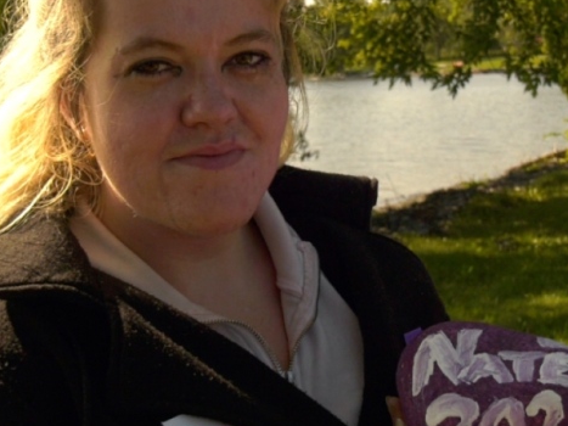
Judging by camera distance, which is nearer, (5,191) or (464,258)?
(5,191)

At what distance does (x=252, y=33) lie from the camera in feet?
5.39

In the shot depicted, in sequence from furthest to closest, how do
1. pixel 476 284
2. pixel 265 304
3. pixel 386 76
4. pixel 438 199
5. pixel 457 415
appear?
pixel 438 199, pixel 386 76, pixel 476 284, pixel 265 304, pixel 457 415

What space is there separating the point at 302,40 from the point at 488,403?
0.88 m

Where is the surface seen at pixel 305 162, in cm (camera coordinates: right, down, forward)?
(32, -75, 1535)

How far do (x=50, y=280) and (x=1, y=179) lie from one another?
393 millimetres

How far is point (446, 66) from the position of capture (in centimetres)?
1182

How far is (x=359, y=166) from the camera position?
1965cm

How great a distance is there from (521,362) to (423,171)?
1866cm

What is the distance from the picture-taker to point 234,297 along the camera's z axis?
179cm

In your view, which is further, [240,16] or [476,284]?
[476,284]

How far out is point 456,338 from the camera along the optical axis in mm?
1637

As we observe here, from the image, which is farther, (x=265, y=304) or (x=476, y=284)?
(x=476, y=284)

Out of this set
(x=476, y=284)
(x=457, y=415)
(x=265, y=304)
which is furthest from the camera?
(x=476, y=284)

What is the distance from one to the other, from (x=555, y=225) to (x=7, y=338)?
10502 mm

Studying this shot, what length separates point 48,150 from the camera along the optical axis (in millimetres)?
1754

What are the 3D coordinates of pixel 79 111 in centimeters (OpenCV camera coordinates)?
(-34, -17, 172)

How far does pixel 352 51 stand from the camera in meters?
11.3

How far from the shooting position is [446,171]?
20.2 metres

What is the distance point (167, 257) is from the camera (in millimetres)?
1737

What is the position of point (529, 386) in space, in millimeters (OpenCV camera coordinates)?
(362, 255, 1560)

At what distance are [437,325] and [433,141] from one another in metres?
24.5

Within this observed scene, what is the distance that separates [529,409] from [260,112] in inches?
24.1
